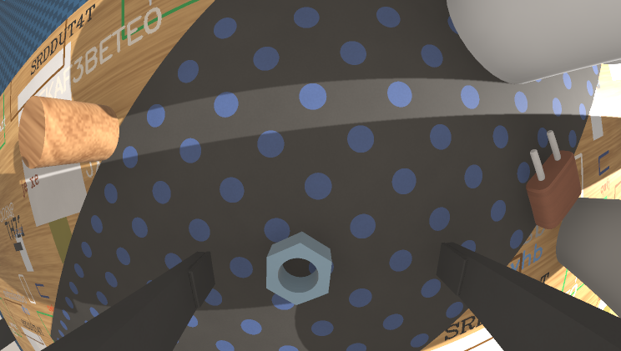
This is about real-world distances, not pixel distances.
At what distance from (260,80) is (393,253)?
9.6 centimetres

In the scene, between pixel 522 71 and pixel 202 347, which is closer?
pixel 522 71

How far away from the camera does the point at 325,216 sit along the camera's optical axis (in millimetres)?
106

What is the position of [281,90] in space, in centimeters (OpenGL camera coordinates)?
(-1.2, 3.5, -10.1)

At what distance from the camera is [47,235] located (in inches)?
4.52

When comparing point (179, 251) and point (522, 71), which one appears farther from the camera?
point (179, 251)

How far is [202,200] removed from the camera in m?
0.107

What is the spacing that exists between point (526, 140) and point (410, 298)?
104 mm

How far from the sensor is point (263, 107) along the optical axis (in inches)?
4.00

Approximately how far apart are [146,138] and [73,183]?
7.3 centimetres

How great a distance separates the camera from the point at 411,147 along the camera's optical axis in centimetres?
10.2

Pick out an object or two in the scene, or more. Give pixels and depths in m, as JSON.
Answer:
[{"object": "plug", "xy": [553, 185], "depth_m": 0.084}, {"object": "cylinder", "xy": [66, 132], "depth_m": 0.068}, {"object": "nut", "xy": [294, 283], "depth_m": 0.103}]

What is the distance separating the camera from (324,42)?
0.098 m

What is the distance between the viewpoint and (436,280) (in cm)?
11.0

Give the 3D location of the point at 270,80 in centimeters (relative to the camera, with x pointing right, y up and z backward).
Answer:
(-1.6, 4.0, -10.0)

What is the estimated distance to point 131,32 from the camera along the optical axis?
0.098 metres

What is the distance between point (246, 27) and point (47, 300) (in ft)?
0.970

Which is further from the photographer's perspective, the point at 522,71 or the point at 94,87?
the point at 94,87
